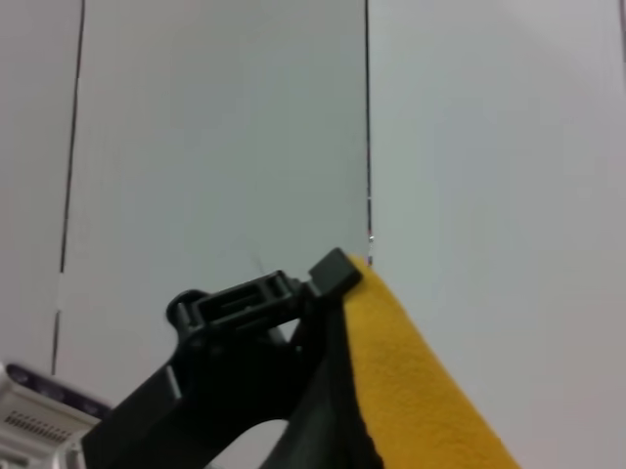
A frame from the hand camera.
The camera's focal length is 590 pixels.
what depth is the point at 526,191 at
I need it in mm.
around 618 mm
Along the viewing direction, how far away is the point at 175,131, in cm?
around 72 cm
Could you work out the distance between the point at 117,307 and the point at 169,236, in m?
around 0.10 m
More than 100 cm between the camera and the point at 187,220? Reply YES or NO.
NO
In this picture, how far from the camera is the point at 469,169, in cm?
around 69 cm
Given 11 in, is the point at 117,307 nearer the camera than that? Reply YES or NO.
NO
